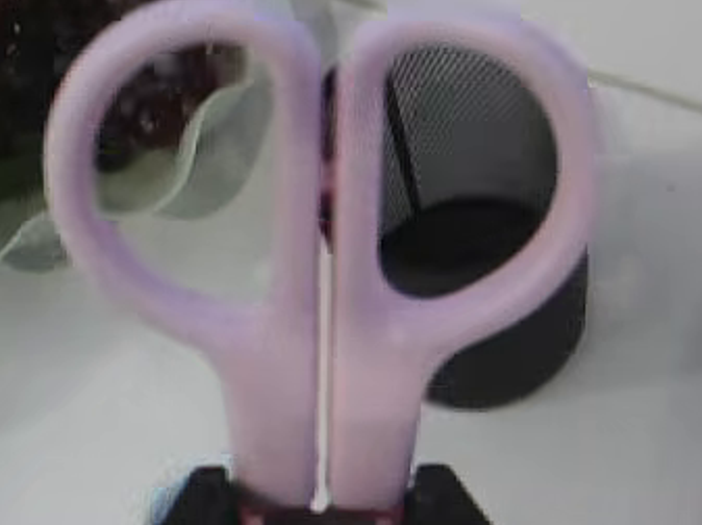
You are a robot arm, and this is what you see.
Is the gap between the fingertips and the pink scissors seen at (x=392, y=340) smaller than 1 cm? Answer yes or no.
no
